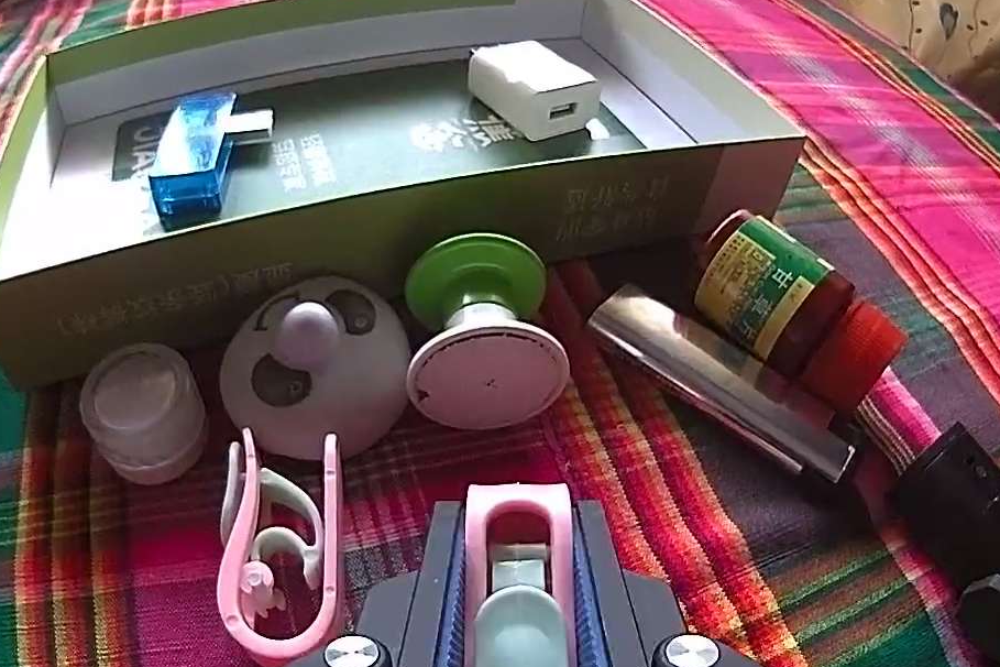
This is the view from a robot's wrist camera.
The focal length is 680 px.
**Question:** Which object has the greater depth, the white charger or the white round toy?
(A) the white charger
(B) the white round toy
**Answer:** A

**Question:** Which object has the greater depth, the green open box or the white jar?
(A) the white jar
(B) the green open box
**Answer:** B

